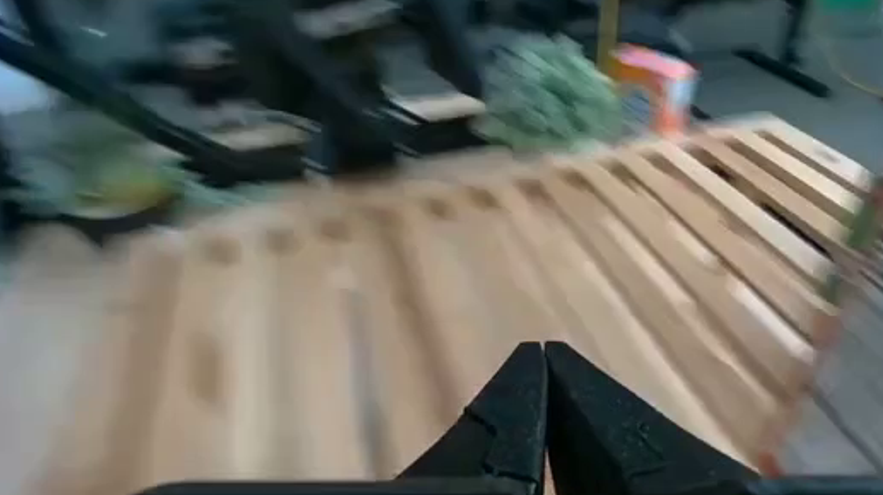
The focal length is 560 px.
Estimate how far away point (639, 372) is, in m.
0.202
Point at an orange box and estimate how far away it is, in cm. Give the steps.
Position in the image: (653, 77)
Opposite edges: (614, 82), (691, 100)
Size in pixels = sqrt((691 - 614)^2 + (100 - 82)^2) = 79 px
Physical size: about 8.3 cm
Distance = focal length * physical size / size in pixels = 560 * 8.3 / 79 = 58.8 cm
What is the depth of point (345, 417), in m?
0.192
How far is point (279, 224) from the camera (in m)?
0.288
